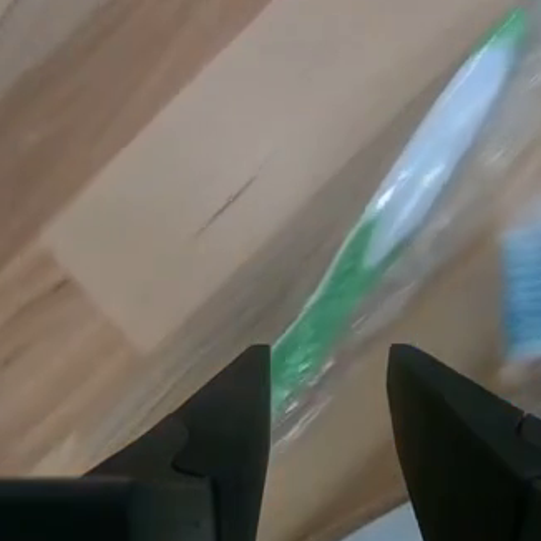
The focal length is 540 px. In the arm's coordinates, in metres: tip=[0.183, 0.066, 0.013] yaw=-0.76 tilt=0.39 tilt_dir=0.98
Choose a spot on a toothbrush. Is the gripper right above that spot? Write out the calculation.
Toothbrush: at (397, 209)
Where the gripper would land: (337, 345)
Gap right in the image ≈ 0.016 m
Gap up in the image ≈ 0.033 m
Image right, in the arm's axes = (cos(yaw), sin(yaw)) = (cos(-0.76), sin(-0.76)) = (0.725, -0.689)
Image up, in the arm's axes = (-sin(yaw), cos(yaw)) = (0.689, 0.725)
Move = gap right · image right + gap up · image up = 0.016 · (0.725, -0.689) + 0.033 · (0.689, 0.725) = (0.034, 0.013) m
Target = tip + move = (0.183, 0.066) + (0.034, 0.013) = (0.217, 0.079) m
Length of the move = √(0.034² + 0.013²) = 0.036 m
Lined up (within 0.02 m)? 0.036 ≥ 0.02, so no
